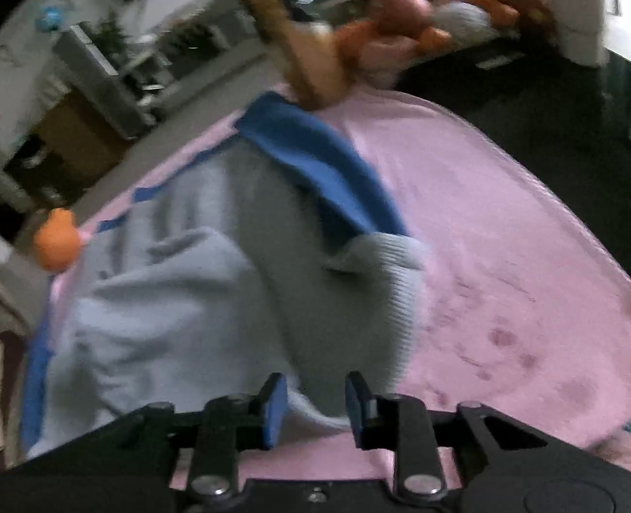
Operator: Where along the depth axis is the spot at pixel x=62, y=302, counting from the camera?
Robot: 20.1 inches
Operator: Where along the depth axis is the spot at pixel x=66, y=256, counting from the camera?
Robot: 21.7 inches
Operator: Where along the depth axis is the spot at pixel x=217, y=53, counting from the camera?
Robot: 77.5 inches
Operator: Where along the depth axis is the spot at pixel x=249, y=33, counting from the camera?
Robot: 72.8 inches
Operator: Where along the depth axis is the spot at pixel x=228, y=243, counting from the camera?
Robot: 13.0 inches
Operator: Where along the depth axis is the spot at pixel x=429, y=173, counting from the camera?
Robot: 12.6 inches
